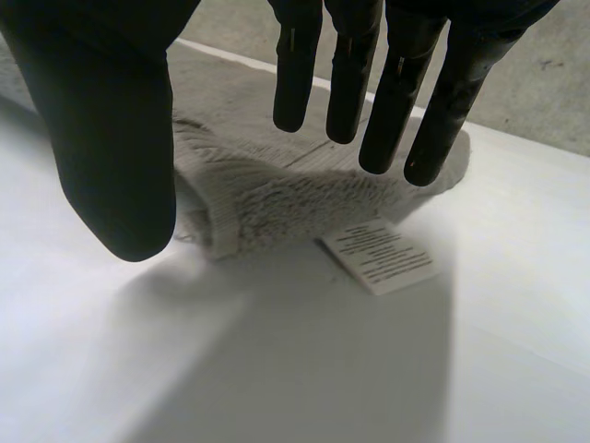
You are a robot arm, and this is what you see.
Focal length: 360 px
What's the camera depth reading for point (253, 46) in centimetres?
70.0 centimetres
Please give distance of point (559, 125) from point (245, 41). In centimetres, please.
55.8 centimetres
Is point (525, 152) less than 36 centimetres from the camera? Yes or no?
No
